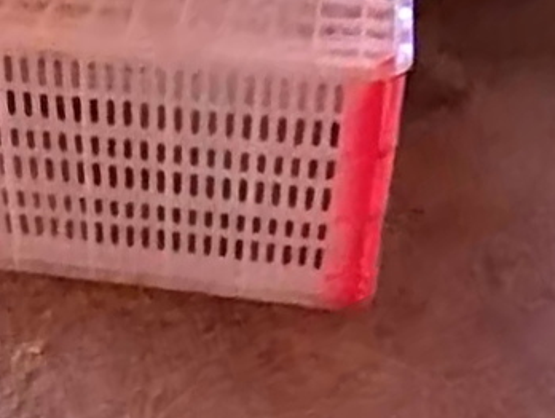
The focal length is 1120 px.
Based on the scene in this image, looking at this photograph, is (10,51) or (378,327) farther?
(378,327)

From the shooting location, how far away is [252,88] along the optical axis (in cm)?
103.9

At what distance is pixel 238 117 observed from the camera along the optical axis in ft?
3.456

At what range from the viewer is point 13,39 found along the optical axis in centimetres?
102.8

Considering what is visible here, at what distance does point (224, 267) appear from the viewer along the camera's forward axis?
1.150 metres

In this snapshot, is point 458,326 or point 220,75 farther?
point 458,326

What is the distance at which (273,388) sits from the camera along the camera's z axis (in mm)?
1062

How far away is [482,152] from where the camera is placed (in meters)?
1.355

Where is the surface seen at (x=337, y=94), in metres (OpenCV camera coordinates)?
(0.053, -0.103, 1.030)

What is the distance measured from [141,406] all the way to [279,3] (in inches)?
16.70

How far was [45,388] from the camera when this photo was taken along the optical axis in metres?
1.047

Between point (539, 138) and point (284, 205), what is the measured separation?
1.391ft

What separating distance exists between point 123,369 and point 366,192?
28.5 centimetres

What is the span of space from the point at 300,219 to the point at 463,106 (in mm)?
405

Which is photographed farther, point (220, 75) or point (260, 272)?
point (260, 272)

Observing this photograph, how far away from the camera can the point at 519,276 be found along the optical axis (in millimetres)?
1209

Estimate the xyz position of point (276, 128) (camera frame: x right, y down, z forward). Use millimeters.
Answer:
(-1, -75, 1055)

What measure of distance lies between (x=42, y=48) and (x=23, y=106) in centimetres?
6.3

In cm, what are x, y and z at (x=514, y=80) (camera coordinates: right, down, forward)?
(29.8, -16.3, 147.8)

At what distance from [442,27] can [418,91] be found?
0.560 ft

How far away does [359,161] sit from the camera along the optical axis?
1.059 m
